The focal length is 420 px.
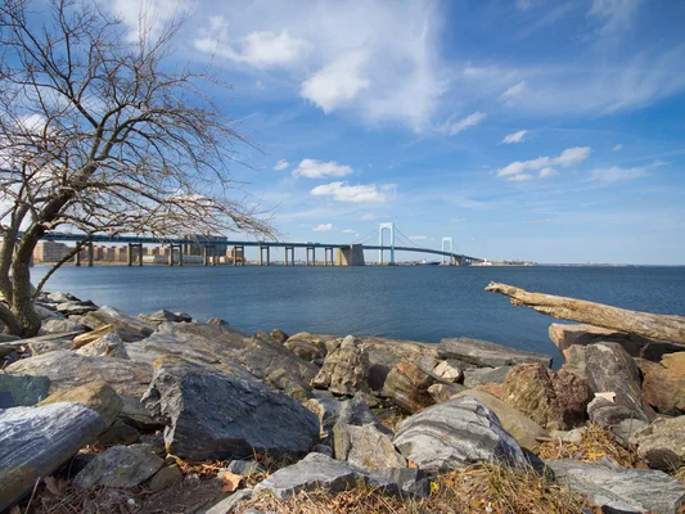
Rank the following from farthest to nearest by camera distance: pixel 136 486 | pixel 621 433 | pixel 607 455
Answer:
pixel 621 433 > pixel 607 455 > pixel 136 486

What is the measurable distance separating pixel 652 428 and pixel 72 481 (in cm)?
538

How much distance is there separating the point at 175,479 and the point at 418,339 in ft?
57.4

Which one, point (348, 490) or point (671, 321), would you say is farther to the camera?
point (671, 321)

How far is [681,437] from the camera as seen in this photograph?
3.90 metres

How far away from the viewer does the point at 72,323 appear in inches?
338

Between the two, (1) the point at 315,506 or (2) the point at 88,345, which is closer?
(1) the point at 315,506

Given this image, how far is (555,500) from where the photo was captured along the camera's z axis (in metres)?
2.63

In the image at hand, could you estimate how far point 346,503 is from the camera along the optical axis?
2435mm

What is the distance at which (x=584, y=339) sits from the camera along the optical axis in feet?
40.1

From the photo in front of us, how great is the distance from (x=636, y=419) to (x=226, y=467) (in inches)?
218

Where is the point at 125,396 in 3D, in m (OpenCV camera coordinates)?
(-1.99, 1.28, 3.87)

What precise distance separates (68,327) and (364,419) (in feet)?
20.9

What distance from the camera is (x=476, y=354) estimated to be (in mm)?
12110

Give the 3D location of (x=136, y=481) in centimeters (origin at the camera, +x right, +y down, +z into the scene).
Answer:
(-132, 145, 273)

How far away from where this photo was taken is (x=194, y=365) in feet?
13.1

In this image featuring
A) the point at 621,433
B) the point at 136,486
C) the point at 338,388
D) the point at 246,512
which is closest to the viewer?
the point at 246,512

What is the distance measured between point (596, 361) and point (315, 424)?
19.8 ft

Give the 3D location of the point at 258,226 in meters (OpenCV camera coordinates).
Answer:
(-1.06, -0.38, 5.38)

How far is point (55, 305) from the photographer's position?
48.0 feet

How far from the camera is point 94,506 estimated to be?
8.04 ft

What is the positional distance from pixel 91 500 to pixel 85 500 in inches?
2.0

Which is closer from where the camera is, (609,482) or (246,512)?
(246,512)
